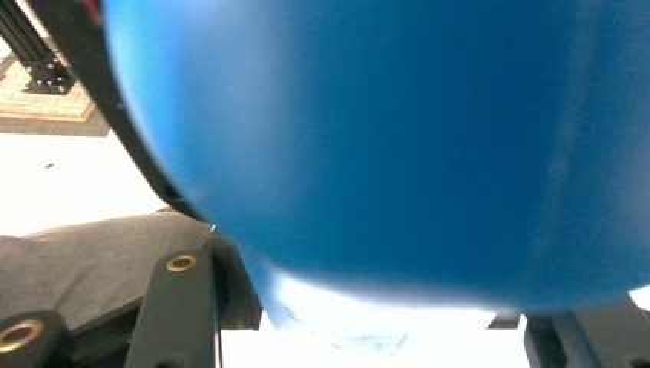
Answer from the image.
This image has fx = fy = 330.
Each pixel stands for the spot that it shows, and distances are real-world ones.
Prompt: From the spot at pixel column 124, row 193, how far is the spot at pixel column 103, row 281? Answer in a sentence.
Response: It's about 81.4 centimetres.

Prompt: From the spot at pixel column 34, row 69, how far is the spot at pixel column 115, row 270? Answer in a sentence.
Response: It's about 135.3 centimetres.

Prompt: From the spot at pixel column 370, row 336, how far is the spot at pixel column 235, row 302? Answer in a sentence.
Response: It's about 3.6 centimetres.

